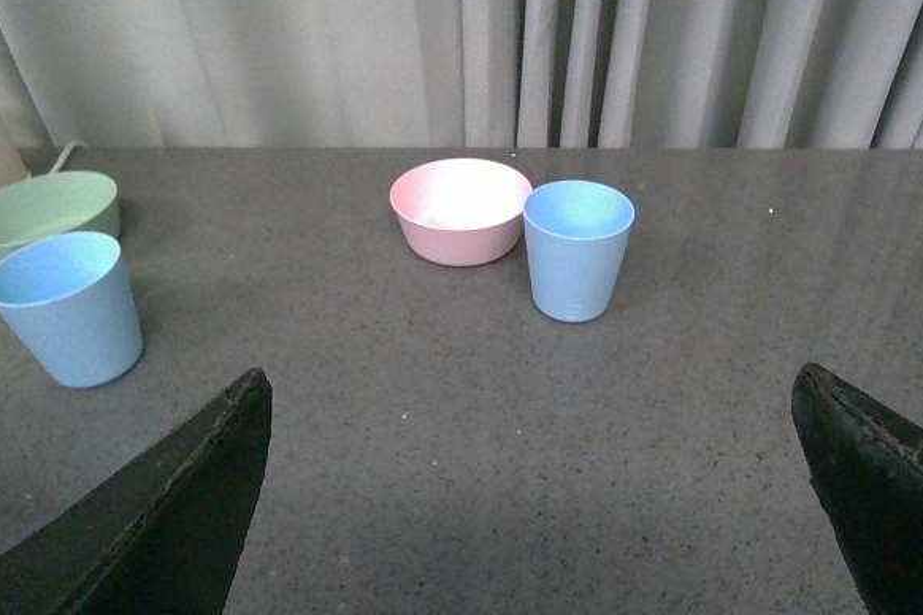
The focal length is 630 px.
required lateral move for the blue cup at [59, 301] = left
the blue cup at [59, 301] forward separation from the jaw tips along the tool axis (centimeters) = 22.4
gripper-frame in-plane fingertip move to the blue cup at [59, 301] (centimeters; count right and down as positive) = (-25.5, 14.5)
